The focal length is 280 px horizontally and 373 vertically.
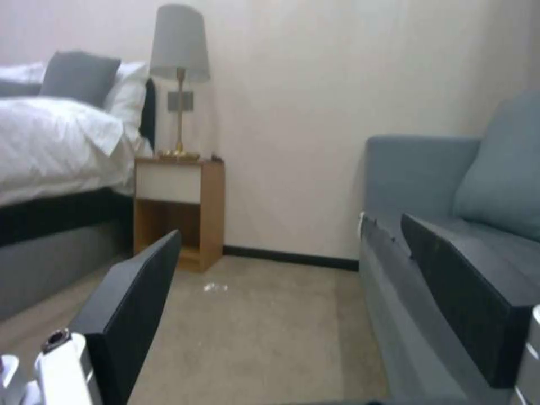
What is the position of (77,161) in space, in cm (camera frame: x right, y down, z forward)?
(-78.9, -11.8, 112.3)

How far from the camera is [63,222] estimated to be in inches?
45.32

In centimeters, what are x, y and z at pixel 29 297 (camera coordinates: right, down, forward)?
(-88.2, 26.9, 100.6)

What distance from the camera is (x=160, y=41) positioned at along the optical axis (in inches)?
54.93

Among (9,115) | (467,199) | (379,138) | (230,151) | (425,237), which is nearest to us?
(425,237)

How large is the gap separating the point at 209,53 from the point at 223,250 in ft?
2.994

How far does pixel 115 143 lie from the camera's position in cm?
119.9

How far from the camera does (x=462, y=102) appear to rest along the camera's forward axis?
1447 millimetres

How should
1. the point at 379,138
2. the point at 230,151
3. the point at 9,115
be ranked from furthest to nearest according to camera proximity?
the point at 230,151 > the point at 379,138 > the point at 9,115

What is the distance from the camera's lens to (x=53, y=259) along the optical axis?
1.101m

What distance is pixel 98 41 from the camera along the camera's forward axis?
1804mm

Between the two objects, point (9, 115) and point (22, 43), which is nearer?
point (9, 115)

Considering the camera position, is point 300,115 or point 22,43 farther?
point 22,43

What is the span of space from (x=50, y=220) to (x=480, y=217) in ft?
5.488

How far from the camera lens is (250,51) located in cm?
163.2

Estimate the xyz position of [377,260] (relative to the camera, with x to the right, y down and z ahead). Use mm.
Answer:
(321, 138, 828)

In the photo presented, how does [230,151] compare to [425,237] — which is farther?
[230,151]

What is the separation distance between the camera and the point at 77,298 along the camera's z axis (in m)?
1.097

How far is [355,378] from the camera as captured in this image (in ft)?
2.559

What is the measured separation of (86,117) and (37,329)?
2.174ft

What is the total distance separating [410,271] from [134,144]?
1.498 m

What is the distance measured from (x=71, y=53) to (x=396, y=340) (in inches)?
71.82

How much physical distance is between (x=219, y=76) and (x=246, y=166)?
1.464 feet
